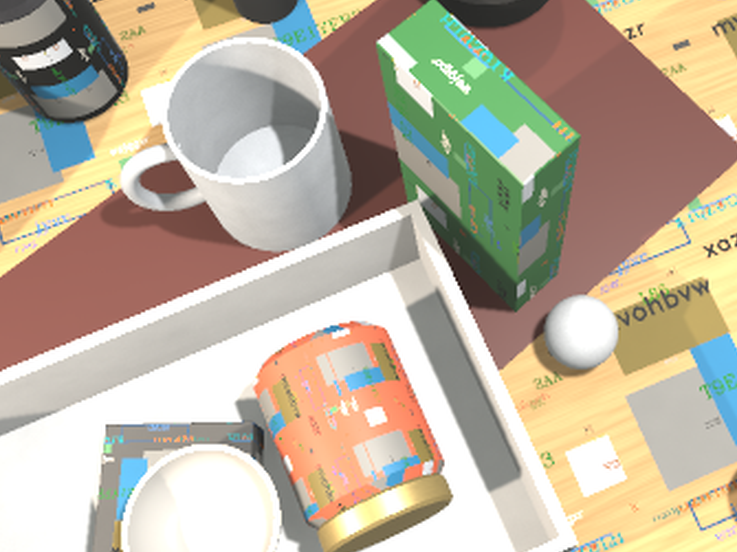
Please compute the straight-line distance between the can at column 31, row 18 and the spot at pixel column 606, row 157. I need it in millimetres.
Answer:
around 337 mm
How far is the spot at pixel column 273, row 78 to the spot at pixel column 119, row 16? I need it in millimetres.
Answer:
around 158 mm
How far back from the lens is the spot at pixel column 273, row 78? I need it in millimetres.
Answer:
around 629 mm
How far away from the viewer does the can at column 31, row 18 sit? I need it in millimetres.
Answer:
around 601 mm
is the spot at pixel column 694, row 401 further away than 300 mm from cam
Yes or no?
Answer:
yes
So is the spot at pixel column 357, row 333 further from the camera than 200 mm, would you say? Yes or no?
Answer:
yes
